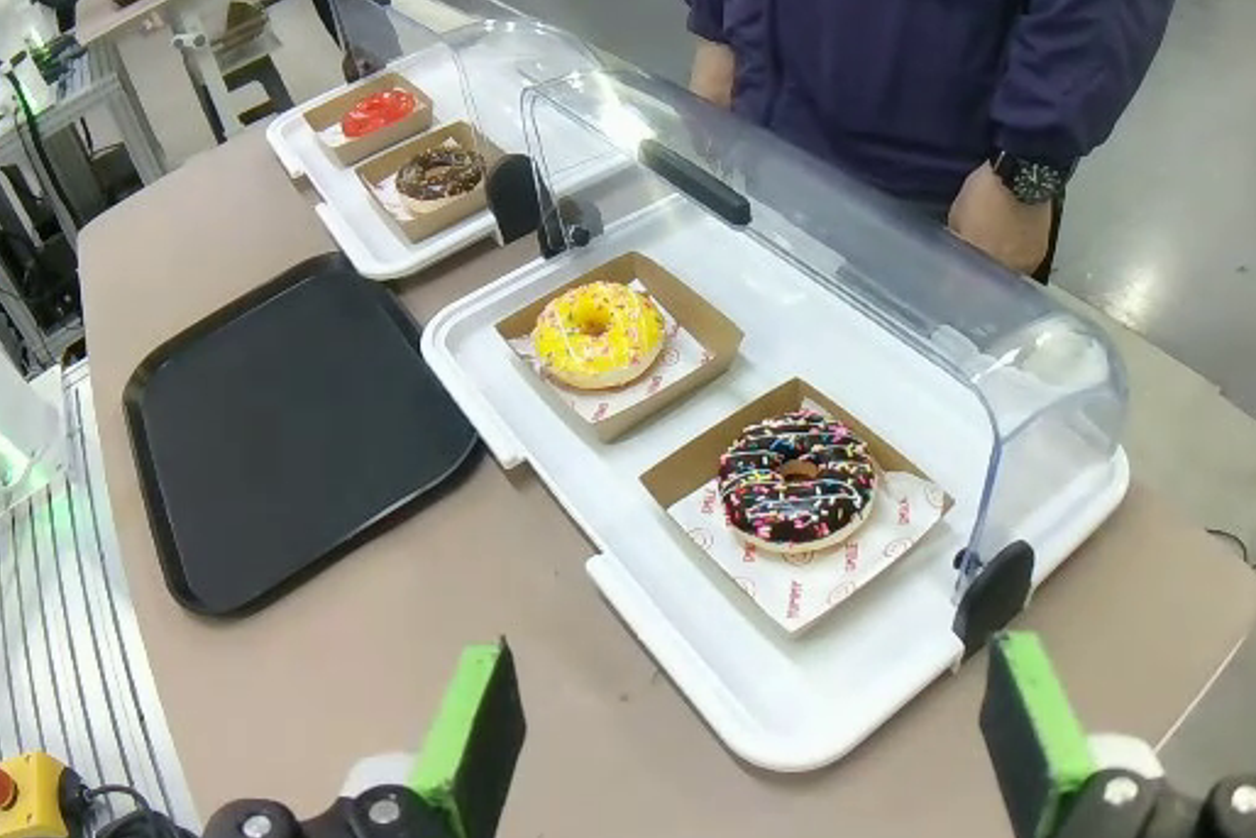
State whether the black tray at 294,421 lies to the right or left of the yellow donut as seen in the image.
A: left
B: right
-> A
Suppose the fingers open to 5 cm. Is the yellow donut too wide to slip between them?
A: No
B: Yes
-> B
